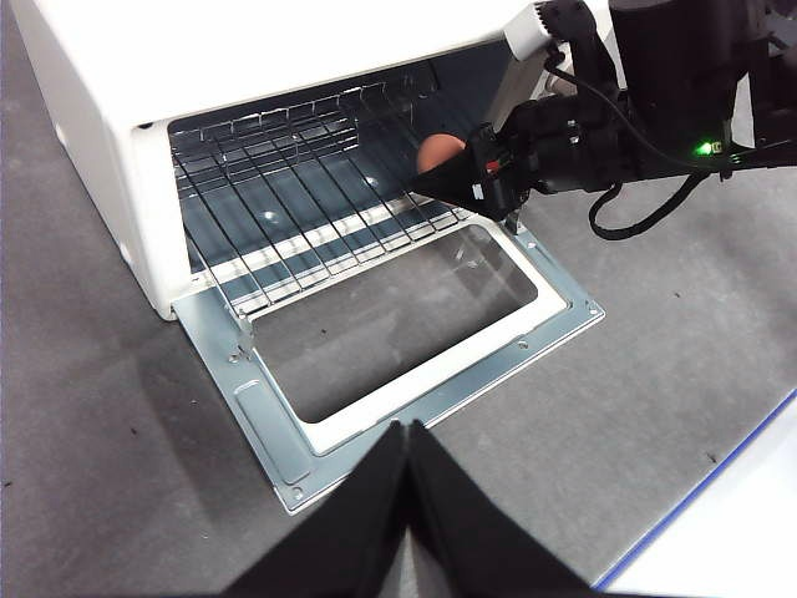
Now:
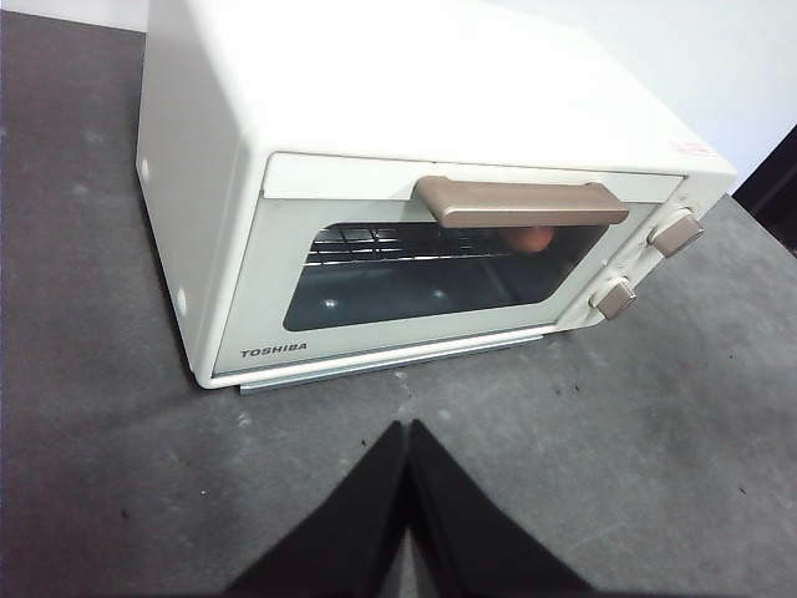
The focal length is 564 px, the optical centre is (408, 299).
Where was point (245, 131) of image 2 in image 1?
[103, 114]
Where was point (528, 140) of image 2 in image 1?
[381, 37]
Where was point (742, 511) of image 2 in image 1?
[675, 313]
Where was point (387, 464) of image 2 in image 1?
on the gripper
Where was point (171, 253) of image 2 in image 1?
[104, 211]
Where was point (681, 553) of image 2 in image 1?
[615, 360]
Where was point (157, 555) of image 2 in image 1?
[168, 454]
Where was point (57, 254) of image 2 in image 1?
[14, 231]
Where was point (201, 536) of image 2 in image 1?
[200, 433]
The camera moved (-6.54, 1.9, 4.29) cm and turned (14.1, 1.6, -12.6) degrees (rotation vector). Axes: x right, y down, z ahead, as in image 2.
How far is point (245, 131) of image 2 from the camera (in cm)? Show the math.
Match in image 1: (103, 114)
Lens distortion: small
Without the rotation = (103, 114) rotated by (-14.1, -1.6, 12.6) degrees = (133, 197)
Parallax in x = 133 - 245 = -112 px
Pixels from centre = 133 - 408 = -275 px
Depth = (focal length * move right - pixels from centre * move ahead) / parallax = (564 * (-6.54) - (-275) * 4.29) / (-112) = (-3688.56 - (-1179.75)) / (-112) = -2508.81 / (-112) = 22.4 cm
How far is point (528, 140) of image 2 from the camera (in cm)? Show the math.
Match in image 1: (381, 37)
Lens distortion: small
Without the rotation = (381, 37) rotated by (-14.1, -1.6, 12.6) degrees = (407, 189)
Parallax in x = 407 - 528 = -121 px
Pixels from centre = 407 - 408 = -1 px
Depth = (focal length * move right - pixels from centre * move ahead) / parallax = (564 * (-6.54) - (-1) * 4.29) / (-121) = (-3688.56 - (-4.29)) / (-121) = -3684.27 / (-121) = 30.4 cm
